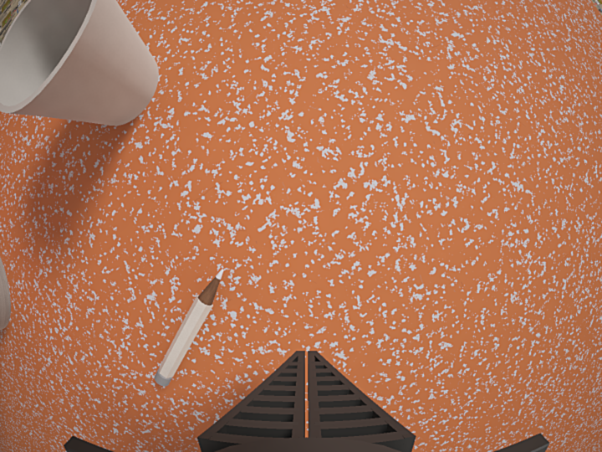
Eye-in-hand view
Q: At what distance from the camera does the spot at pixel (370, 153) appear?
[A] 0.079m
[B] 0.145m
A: B
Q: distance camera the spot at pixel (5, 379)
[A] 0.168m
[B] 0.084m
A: A
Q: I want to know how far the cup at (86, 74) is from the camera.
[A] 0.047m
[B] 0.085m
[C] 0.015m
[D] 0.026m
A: B
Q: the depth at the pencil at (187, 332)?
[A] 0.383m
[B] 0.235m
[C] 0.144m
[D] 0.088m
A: C
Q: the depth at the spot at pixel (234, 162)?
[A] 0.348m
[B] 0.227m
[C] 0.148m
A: C
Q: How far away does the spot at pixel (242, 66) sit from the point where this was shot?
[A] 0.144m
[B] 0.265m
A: A
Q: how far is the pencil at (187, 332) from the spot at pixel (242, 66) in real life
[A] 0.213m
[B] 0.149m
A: B
